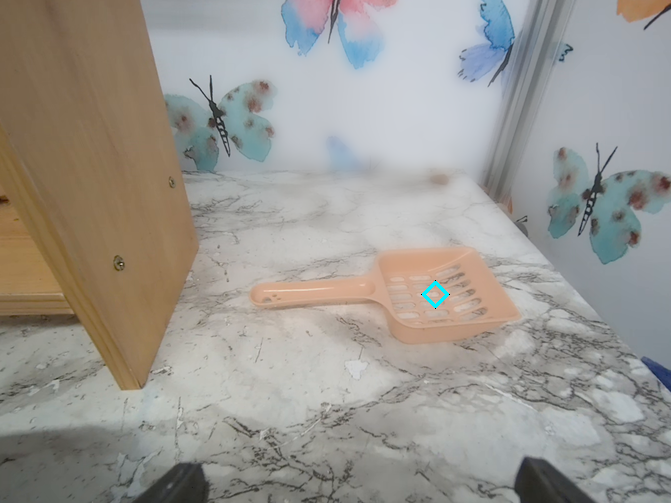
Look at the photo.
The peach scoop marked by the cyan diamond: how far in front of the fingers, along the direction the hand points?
18.7 centimeters.
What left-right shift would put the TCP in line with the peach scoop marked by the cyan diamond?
Right: 6.9 centimeters.
